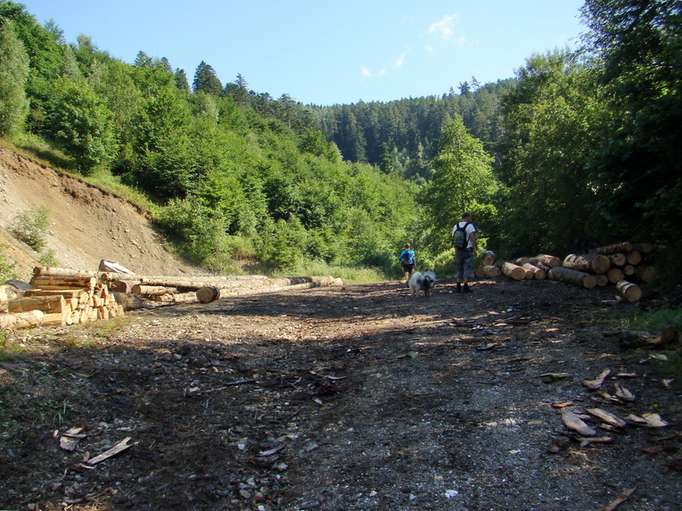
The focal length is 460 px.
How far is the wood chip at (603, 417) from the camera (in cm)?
364.1
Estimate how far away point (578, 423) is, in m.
3.605
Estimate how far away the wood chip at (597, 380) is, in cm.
439.8
